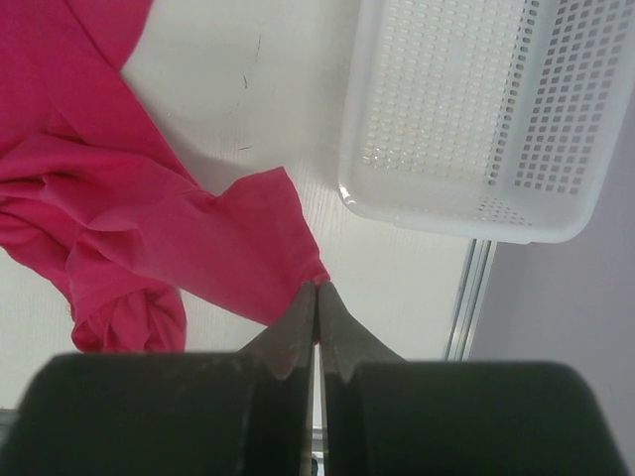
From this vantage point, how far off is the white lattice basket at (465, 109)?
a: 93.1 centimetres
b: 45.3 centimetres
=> b: 45.3 centimetres
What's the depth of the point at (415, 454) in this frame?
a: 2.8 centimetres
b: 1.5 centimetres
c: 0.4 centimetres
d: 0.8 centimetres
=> a: 2.8 centimetres
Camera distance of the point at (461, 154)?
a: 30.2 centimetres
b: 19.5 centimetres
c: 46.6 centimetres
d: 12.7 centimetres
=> c: 46.6 centimetres
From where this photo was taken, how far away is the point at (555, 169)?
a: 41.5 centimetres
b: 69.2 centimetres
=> a: 41.5 centimetres
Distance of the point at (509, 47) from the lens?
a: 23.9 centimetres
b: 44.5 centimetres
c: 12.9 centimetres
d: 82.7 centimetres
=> b: 44.5 centimetres
